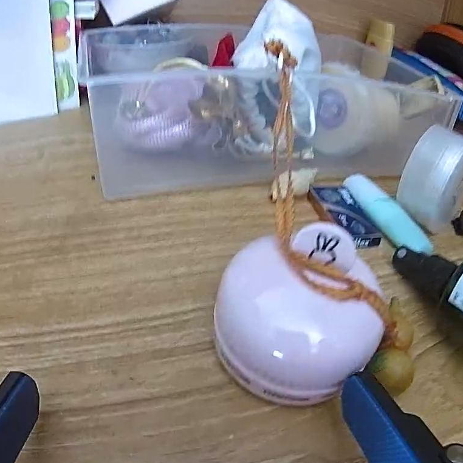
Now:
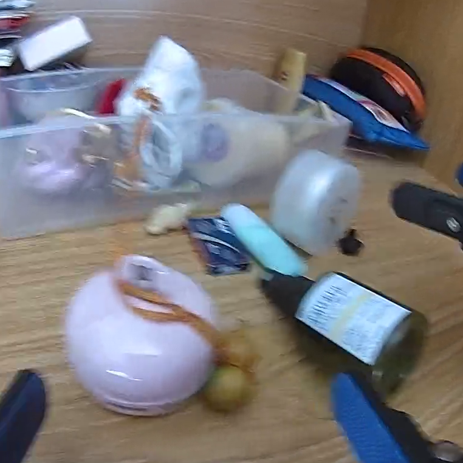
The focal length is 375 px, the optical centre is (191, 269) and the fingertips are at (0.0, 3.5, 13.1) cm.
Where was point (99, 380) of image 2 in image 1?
[258, 364]
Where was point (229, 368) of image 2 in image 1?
[394, 351]
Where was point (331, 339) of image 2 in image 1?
out of view
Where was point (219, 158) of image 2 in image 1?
[336, 124]
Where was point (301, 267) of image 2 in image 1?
[428, 245]
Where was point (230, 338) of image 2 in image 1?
[395, 318]
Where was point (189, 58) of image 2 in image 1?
[302, 17]
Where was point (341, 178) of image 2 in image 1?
out of view
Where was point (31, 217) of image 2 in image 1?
[135, 177]
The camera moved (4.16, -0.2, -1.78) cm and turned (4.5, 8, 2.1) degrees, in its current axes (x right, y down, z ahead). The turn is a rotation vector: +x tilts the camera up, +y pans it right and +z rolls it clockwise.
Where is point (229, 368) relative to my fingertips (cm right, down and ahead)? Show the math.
Match in image 1: (394, 351)
Lens distortion: too large to triangulate
Depth by eye ≈ 14.2 cm
Right of the camera = (x - centre x) · depth / focal length = (229 - 191) · 14.2 / 375 = 1.4 cm
Down from the camera = (y - centre y) · depth / focal length = (368 - 269) · 14.2 / 375 = 3.7 cm
Offset = (right, down, depth) - fingertips = (1.4, 3.7, 14.2) - (0.0, 3.5, 13.1) = (1.4, 0.2, 1.1) cm
Would closing now pinch that exact spot? maybe
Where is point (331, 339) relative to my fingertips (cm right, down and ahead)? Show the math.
Match in image 1: out of view, so can't triangulate
Depth by eye ≈ 14.4 cm
Right of the camera ≈ 5.7 cm
Down from the camera ≈ 2.9 cm
Offset = (right, down, depth) - fingertips = (5.7, 2.9, 14.4) - (0.0, 3.5, 13.1) = (5.7, -0.6, 1.3) cm
Would closing now pinch that exact spot? no
